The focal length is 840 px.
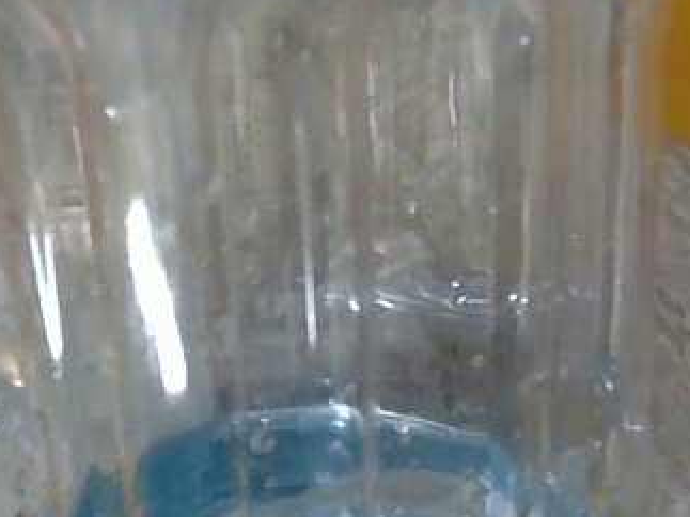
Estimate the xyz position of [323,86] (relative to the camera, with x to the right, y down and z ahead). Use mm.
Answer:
(-3, -20, 99)

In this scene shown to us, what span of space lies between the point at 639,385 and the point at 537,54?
0.045m

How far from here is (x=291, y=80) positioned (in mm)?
98

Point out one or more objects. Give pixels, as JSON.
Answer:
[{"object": "blue label", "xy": [349, 460]}]

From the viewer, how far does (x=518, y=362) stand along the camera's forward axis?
0.110m

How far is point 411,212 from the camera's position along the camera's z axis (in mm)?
105

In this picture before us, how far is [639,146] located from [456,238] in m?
0.024

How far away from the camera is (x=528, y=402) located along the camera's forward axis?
11.1 cm

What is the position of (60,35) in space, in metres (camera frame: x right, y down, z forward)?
(-0.032, -0.025, 0.091)

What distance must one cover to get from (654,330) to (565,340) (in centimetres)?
1.1

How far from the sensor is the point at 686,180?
104mm

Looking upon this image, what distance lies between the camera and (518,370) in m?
0.110

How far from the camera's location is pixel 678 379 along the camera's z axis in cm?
11.1

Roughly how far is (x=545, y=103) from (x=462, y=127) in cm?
1.0

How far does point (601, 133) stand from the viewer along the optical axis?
0.102 metres
